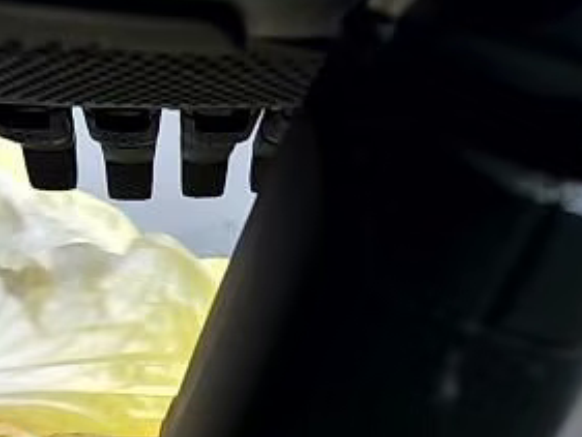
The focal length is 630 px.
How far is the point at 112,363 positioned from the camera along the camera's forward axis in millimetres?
187

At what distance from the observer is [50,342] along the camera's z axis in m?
0.17

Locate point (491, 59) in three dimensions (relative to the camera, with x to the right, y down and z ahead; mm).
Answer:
(14, -11, 50)

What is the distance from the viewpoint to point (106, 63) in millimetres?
65

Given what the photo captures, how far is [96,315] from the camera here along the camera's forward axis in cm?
18.2

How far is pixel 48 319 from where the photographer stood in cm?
17.0

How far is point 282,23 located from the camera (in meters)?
0.06

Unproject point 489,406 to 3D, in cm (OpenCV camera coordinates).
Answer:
(1.4, 1.4, 4.8)

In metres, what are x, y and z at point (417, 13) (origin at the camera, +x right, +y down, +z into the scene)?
(0.009, -0.015, 0.050)

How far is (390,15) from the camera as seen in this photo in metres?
0.05

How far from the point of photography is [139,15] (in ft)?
0.18

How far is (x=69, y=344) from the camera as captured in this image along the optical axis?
174mm

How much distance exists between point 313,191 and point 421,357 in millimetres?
14

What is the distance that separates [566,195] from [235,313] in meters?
0.03
